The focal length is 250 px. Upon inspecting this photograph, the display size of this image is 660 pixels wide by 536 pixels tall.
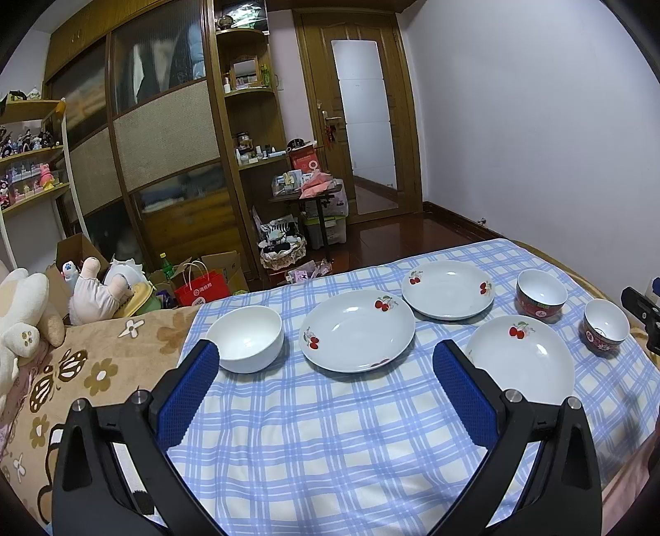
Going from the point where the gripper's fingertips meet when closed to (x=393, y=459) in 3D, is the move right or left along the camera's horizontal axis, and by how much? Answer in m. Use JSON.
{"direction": "right", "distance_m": 0.076}

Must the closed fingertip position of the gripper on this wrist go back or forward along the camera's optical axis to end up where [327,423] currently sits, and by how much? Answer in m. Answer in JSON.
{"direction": "forward", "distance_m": 0.147}

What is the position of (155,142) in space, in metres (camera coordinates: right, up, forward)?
(-0.961, 0.711, 1.063)

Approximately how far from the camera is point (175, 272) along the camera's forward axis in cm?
107.7

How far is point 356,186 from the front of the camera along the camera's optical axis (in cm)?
214.7

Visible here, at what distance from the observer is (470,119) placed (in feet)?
4.341

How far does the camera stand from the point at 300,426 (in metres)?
0.279

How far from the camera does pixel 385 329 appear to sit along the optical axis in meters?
0.409

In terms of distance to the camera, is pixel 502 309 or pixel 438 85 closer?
pixel 502 309

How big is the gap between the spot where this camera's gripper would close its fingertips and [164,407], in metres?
0.088

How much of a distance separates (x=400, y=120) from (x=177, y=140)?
1734 mm

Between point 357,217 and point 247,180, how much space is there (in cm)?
107.5

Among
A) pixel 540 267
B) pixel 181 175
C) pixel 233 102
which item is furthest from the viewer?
pixel 181 175

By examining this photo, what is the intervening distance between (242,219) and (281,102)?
102.6 cm

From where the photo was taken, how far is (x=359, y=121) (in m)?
1.878

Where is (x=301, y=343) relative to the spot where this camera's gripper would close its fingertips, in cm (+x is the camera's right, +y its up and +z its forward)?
(-3.9, -8.4, 26.2)

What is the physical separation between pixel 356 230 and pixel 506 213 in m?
1.199

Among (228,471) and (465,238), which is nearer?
(228,471)

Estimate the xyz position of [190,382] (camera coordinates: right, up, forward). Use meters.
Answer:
(-0.050, -0.042, 0.077)

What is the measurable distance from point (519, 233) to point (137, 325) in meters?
1.869

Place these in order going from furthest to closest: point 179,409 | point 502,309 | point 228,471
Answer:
point 502,309 → point 228,471 → point 179,409

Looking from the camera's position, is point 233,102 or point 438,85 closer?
point 233,102

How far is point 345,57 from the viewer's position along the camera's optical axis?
1574 millimetres

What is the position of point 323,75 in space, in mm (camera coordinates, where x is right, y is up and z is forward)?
(-24, 1522, 1580)

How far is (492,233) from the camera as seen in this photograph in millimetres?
1476

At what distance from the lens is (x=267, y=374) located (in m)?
0.374

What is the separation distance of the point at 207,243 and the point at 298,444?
4.664 feet
